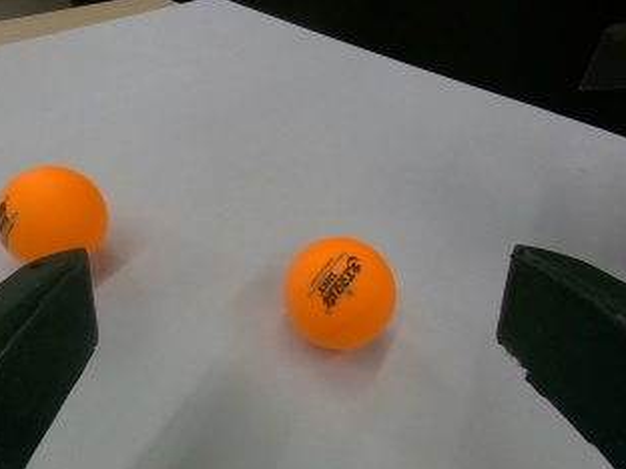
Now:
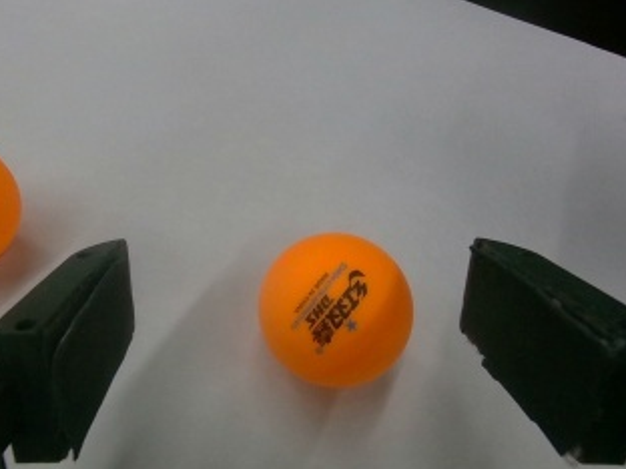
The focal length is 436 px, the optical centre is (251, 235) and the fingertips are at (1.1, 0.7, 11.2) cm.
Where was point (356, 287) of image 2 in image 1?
[352, 267]
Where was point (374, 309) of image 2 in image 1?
[366, 283]
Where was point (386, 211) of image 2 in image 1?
[381, 236]
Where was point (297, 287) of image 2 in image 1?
[312, 269]
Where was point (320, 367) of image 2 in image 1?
[328, 325]
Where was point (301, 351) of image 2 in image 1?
[315, 313]
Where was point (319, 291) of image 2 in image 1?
[327, 270]
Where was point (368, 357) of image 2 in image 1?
[363, 318]
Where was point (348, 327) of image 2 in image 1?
[347, 293]
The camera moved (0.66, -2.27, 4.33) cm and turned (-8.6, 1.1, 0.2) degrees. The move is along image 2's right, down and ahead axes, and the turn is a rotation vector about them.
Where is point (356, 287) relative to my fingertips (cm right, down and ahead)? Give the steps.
In image 1: (352, 267)
Lens distortion: small
With the camera's turn undone = (352, 267) rotated by (8.6, -1.1, -0.2) degrees = (343, 201)
Parallax in y = 201 − 287 = -86 px
Pixels from centre = 201 − 235 = -34 px
Depth = (focal length × move down − pixels from centre × move ahead) / parallax = (436 × (-2.27) − (-34) × 4.33) / (-86) = (-989.72 − (-147.22)) / (-86) = -842.5 / (-86) = 9.8 cm
Right of the camera = (x − centre x) × depth / focal length = (356 − 251) × 9.8 / 436 = 2.4 cm
Down from the camera = (y − centre y) × depth / focal length = (287 − 235) × 9.8 / 436 = 1.2 cm
Offset = (right, down, depth) − fingertips = (2.4, 1.2, 9.8) − (1.1, 0.7, 11.2) = (1.3, 0.5, -1.4) cm
If I closed now, would that point be between the fingertips? yes
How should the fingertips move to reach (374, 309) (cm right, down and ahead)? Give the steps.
In image 1: (366, 283)
Lens distortion: small
With the camera's turn undone = (366, 283) rotated by (8.6, -1.1, -0.2) degrees = (357, 217)
Parallax in y = 217 − 309 = -92 px
Pixels from centre = 217 − 235 = -18 px
Depth = (focal length × move down − pixels from centre × move ahead) / parallax = (436 × (-2.27) − (-18) × 4.33) / (-92) = (-989.72 − (-77.94)) / (-92) = -911.78 / (-92) = 9.9 cm
Right of the camera = (x − centre x) × depth / focal length = (374 − 251) × 9.9 / 436 = 2.8 cm
Down from the camera = (y − centre y) × depth / focal length = (309 − 235) × 9.9 / 436 = 1.7 cm
Offset = (right, down, depth) − fingertips = (2.8, 1.7, 9.9) − (1.1, 0.7, 11.2) = (1.7, 1.0, -1.3) cm
If I closed now, would that point be between the fingertips? yes
